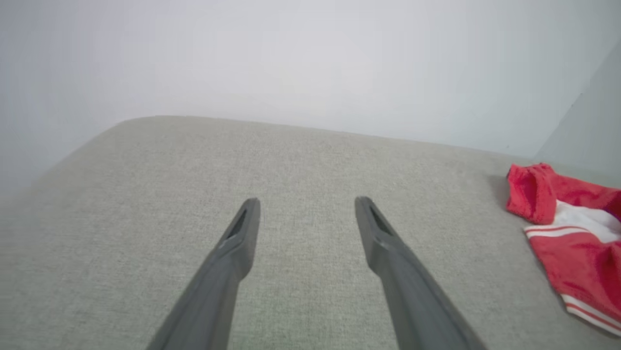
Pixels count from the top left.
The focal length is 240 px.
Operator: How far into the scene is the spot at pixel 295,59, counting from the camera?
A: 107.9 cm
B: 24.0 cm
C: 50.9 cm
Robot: C: 50.9 cm
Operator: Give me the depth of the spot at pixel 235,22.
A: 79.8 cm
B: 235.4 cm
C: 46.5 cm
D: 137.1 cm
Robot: C: 46.5 cm
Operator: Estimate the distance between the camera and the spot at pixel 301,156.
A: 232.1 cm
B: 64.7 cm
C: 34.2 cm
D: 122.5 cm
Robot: C: 34.2 cm
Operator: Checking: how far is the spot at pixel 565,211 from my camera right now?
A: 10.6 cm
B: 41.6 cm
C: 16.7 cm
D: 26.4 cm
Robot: D: 26.4 cm
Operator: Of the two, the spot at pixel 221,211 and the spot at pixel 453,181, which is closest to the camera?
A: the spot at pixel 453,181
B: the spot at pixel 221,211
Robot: B: the spot at pixel 221,211
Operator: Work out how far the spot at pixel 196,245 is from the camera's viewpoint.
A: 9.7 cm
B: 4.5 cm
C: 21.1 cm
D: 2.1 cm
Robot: C: 21.1 cm
